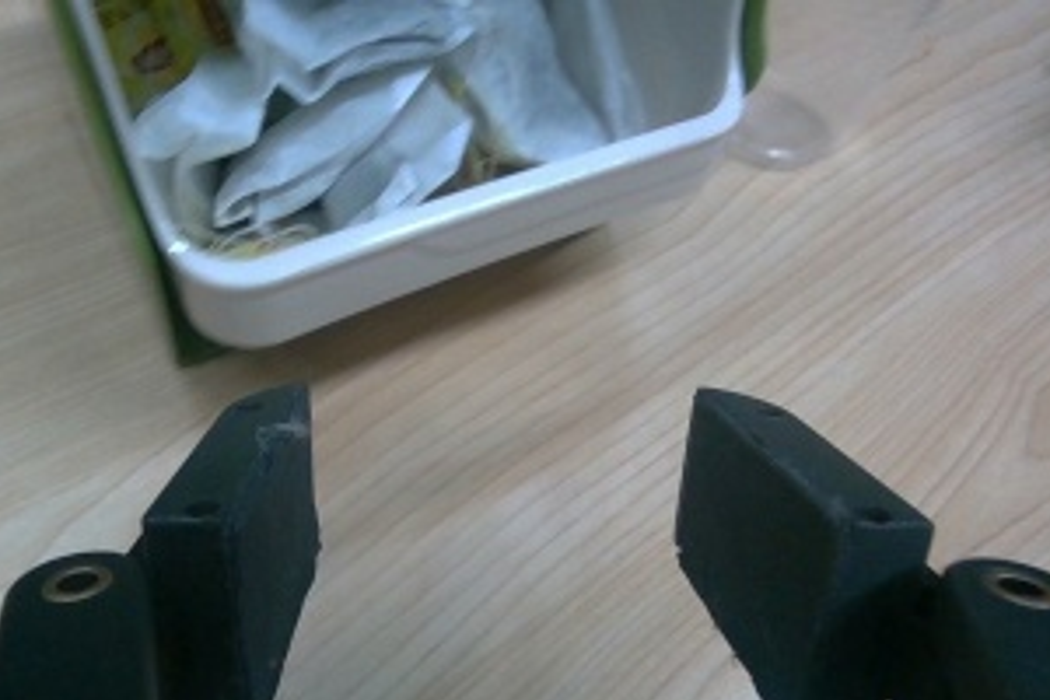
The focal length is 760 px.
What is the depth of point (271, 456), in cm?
8.7
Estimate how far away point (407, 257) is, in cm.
14.7
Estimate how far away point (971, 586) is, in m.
0.07
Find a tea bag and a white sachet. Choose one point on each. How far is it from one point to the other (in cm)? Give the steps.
Tea bag: pixel (320, 43), depth ≈ 15.5 cm
White sachet: pixel (285, 173), depth ≈ 16.9 cm
Gap in the image plane ≈ 2.4 cm
Depth gap = 16.9 - 15.5 = 1.4 cm
Total distance = √(gap in the image plane² + depth gap²) = √(2.4² + 1.4²) = 2.8 cm
